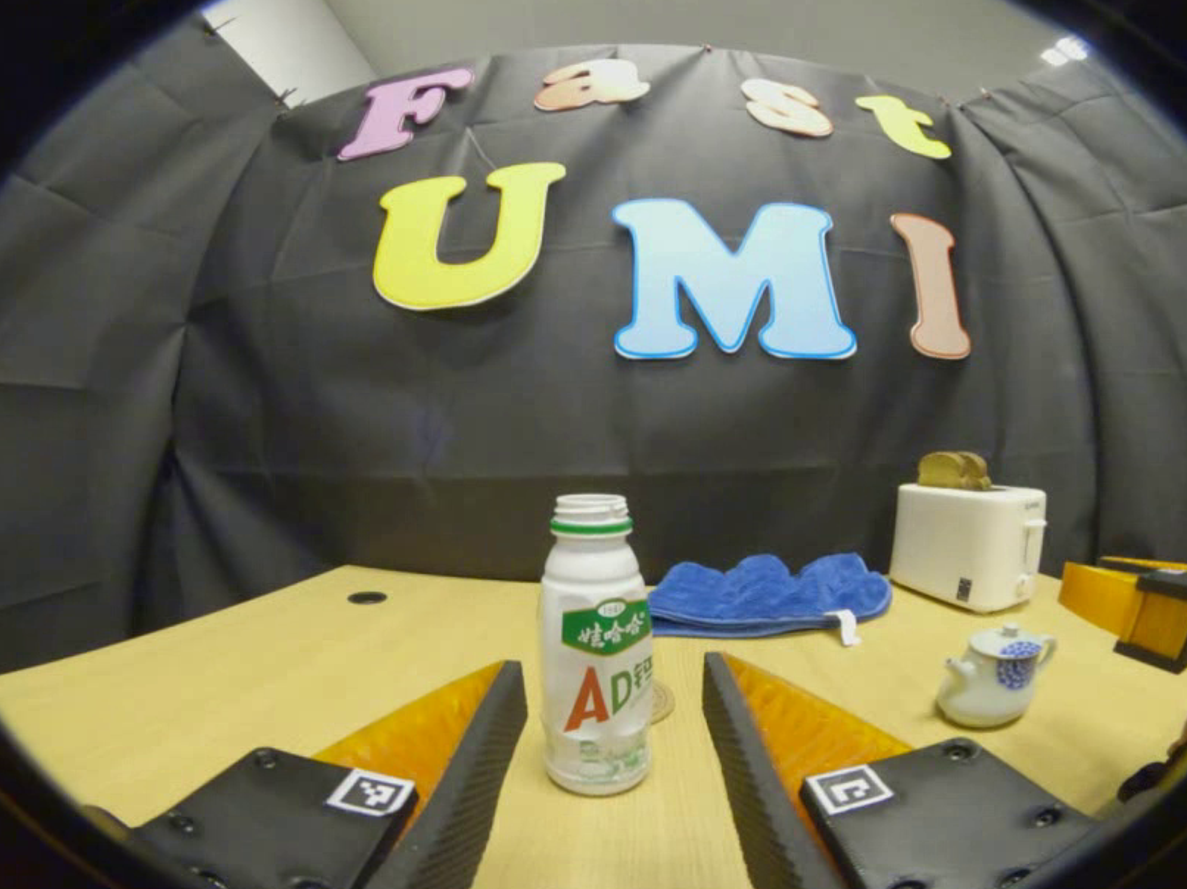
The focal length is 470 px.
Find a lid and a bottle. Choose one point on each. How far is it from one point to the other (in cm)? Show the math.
Lid: at (588, 512), depth ≈ 22.5 cm
Bottle: at (595, 615), depth ≈ 20.9 cm
Difference in the image plane ≈ 5.4 cm
Depth difference = 22.5 − 20.9 = 1.6 cm
Straight-line distance = √(difference in the image plane² + depth difference²) = √(5.4² + 1.6²) = 5.6 cm
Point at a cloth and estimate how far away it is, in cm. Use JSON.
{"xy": [759, 601], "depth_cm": 50.3}
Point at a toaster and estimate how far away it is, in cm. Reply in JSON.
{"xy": [968, 530], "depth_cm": 45.9}
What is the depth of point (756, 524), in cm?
67.8
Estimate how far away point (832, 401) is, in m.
0.668
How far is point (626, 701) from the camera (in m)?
0.215
